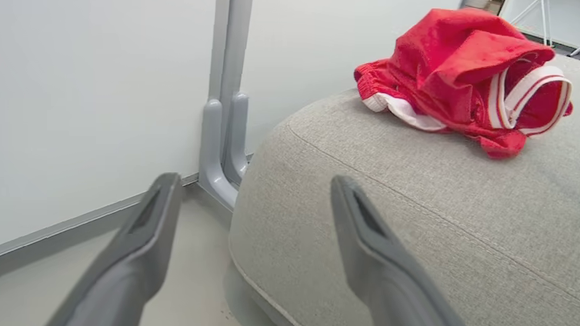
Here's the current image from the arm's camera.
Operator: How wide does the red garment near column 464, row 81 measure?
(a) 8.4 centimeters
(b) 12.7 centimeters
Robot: b
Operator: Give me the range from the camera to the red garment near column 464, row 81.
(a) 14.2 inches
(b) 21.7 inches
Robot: a
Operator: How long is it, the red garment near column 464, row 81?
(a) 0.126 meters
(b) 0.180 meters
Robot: b
